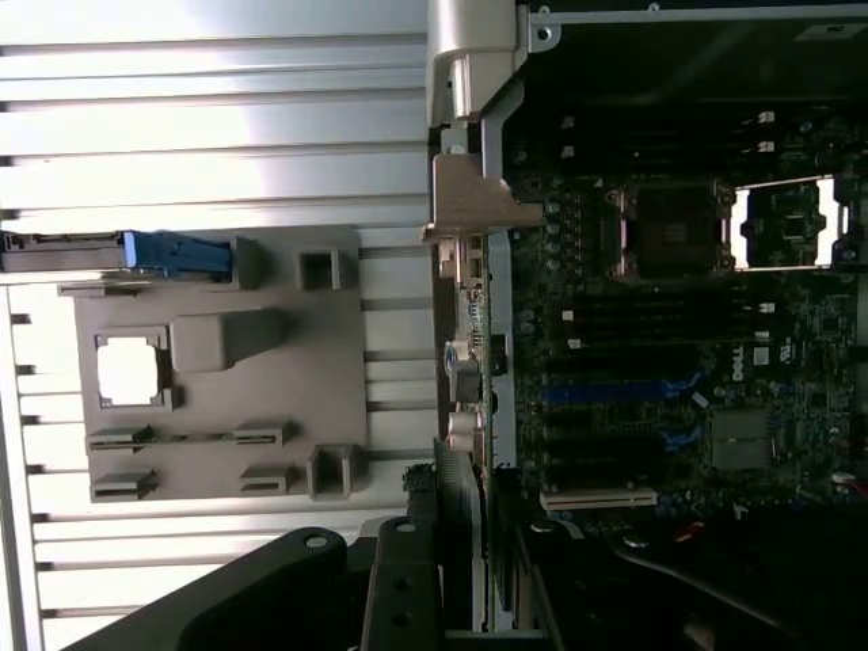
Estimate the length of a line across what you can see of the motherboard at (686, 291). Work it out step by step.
True size ≈ 30.3 cm
Edges: (686, 113), (686, 516)
Size in the image = 516 − 113 = 403 px
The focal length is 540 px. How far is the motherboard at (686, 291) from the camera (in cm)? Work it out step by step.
Depth = focal length × true size ÷ size in the image = 540 × 30.3 ÷ 403 = 40.6 cm
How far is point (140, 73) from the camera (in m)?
0.398
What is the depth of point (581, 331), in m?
0.388
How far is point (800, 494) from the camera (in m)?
0.413
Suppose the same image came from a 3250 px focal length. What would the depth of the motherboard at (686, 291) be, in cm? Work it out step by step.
Depth = focal length × true size ÷ size in the image = 3250 × 30.3 ÷ 403 = 244.4 cm
